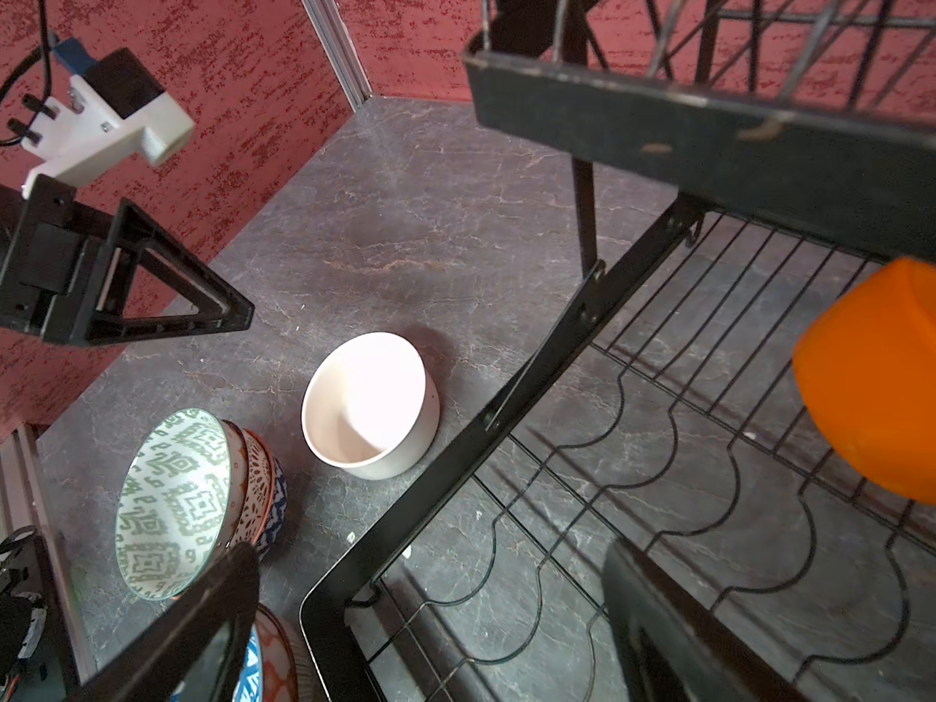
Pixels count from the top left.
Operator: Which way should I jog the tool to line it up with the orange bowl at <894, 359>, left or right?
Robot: Right
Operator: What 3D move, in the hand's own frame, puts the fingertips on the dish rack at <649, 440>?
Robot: Right: 15.6cm; down: 9.1cm; forward: 15.0cm
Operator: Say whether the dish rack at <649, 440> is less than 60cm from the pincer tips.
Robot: Yes
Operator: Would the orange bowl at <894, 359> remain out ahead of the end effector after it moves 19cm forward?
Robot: No
